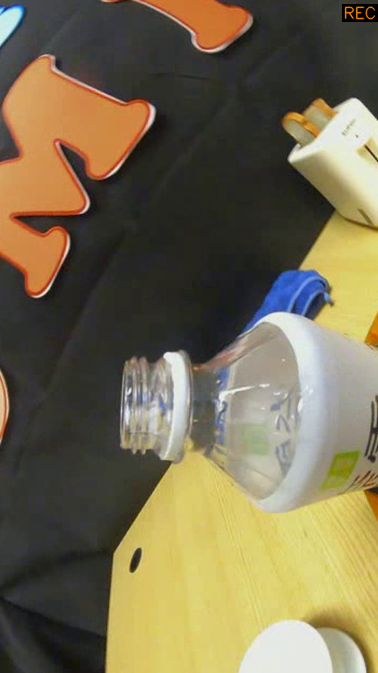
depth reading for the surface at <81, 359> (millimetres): 576
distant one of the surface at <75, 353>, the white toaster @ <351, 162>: surface at <75, 353>
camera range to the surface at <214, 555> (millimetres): 366
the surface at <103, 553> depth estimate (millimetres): 686
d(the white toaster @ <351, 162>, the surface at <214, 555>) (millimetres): 535
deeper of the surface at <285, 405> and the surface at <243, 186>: surface at <243, 186>
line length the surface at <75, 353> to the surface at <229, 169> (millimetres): 422
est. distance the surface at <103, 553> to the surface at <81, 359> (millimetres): 480
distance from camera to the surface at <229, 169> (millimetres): 530
